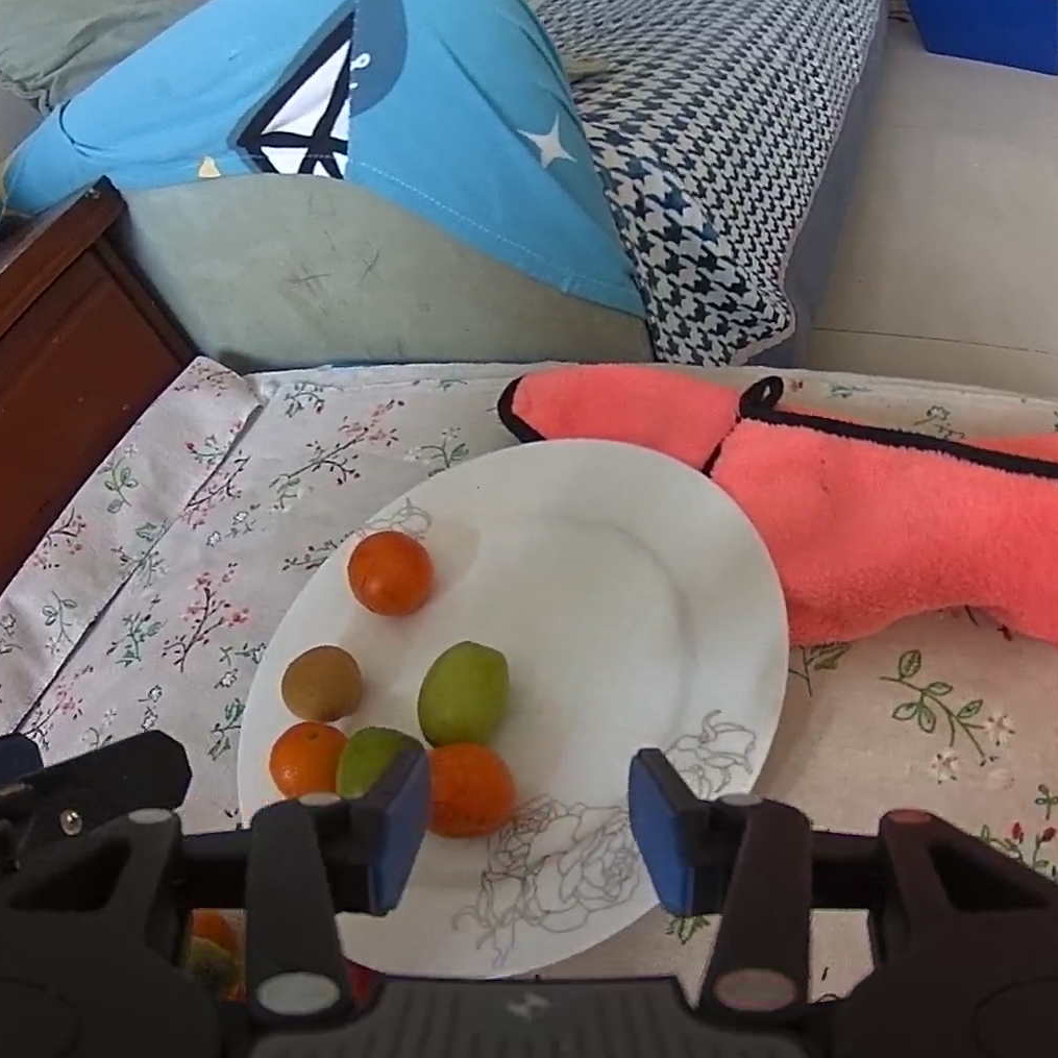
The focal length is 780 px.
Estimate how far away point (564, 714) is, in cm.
24.9
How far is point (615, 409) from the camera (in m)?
0.31
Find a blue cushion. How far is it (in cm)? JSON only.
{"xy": [369, 143], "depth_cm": 31.0}
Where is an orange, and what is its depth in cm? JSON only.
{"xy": [470, 789], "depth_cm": 22.4}
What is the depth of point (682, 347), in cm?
45.7
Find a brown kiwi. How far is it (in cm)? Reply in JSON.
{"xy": [321, 682], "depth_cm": 27.2}
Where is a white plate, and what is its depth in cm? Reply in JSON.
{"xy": [640, 549], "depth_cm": 27.0}
